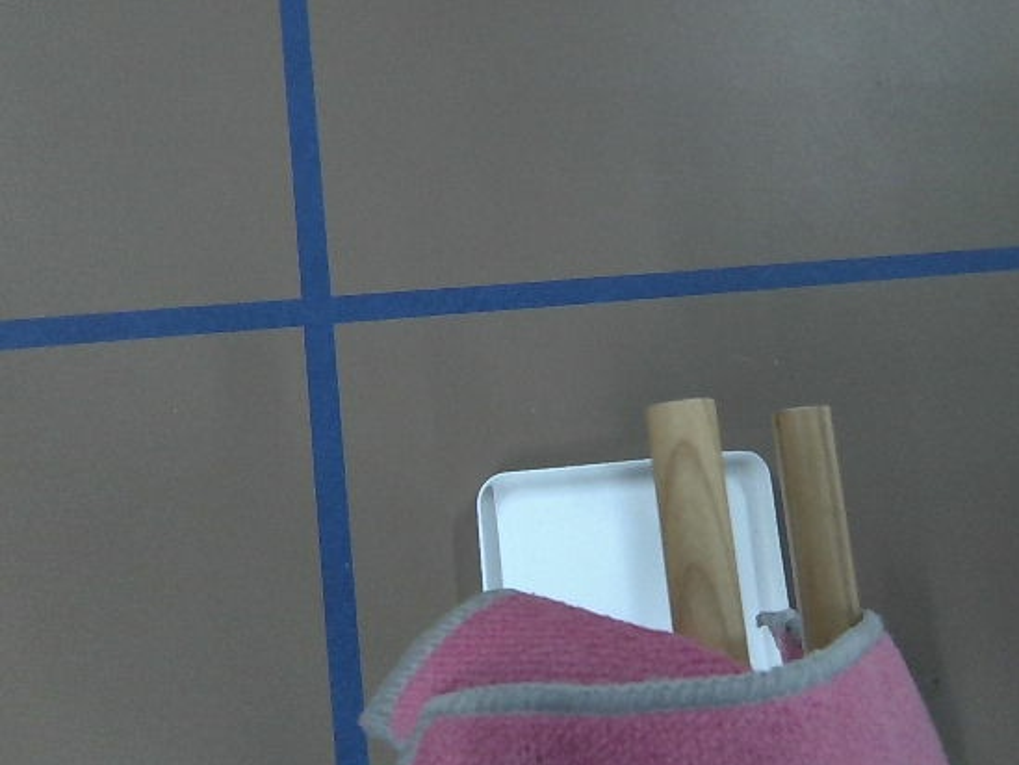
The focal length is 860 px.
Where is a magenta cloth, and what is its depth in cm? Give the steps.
Location: (526, 693)
Endpoints: (372, 702), (921, 702)
Span in pixels = 921 - 372 = 549 px
Actual span ≈ 11.3 cm
Distance = focal length * actual span / span in pixels = 860 * 11.3 / 549 = 17.7 cm
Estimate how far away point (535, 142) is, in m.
0.333
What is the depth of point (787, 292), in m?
0.339
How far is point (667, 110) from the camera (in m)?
0.346
